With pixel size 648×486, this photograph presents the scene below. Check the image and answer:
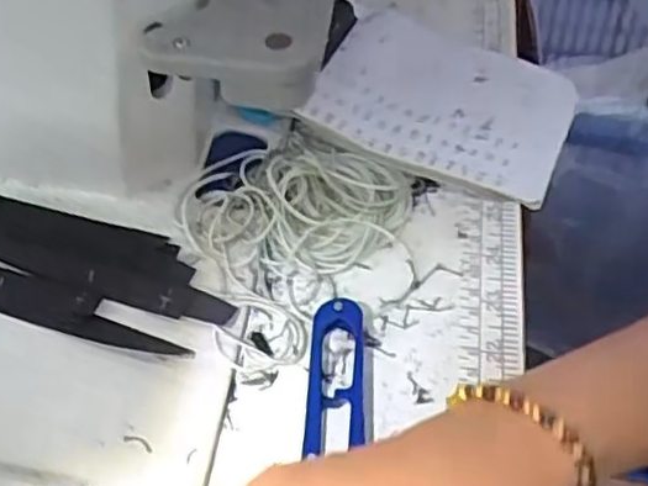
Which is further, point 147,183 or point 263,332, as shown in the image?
point 147,183

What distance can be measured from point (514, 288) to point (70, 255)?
7.68 inches

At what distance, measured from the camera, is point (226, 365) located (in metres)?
0.325

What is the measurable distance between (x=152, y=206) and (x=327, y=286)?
0.094m

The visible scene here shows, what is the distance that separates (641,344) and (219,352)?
162mm

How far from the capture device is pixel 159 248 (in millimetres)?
355

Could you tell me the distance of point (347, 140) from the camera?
0.402 meters

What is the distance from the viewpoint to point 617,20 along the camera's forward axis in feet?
3.130

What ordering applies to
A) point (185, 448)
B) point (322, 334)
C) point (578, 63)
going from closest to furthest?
point (185, 448) < point (322, 334) < point (578, 63)

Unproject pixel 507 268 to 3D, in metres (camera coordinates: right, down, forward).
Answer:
(0.082, 0.011, 0.359)

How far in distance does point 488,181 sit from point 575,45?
711 mm

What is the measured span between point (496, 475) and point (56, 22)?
239mm

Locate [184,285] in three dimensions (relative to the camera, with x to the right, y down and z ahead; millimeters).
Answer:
(-61, 19, 344)

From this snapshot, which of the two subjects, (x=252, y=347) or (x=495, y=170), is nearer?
(x=252, y=347)

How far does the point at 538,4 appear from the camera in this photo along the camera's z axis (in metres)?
0.964

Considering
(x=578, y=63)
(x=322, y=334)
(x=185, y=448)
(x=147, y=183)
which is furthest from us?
(x=578, y=63)

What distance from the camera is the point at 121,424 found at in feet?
0.997

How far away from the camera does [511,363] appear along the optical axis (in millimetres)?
327

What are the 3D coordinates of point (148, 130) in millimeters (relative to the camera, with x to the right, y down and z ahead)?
(-79, -51, 357)

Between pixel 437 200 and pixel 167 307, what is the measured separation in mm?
140

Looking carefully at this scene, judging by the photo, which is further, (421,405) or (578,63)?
(578,63)

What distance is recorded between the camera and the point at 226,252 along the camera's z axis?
0.360 meters

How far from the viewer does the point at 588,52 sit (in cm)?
103.1
